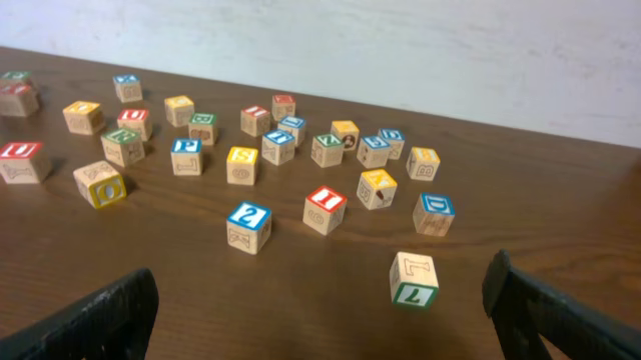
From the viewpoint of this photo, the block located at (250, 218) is 27.9 cm away.
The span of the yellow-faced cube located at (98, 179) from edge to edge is 3.7 cm.
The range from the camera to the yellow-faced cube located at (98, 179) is 29.4 cm.
